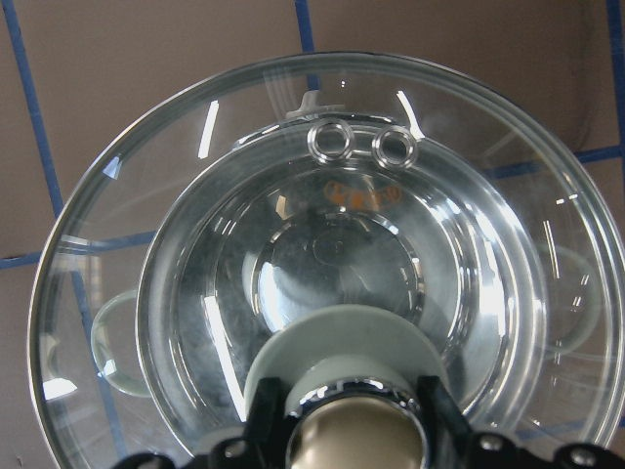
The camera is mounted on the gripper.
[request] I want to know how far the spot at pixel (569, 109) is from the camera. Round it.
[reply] That's 36 cm.
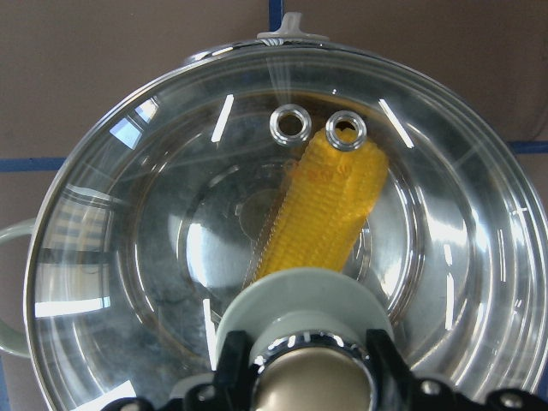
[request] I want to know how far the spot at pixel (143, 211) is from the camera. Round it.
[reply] That's 23 cm.
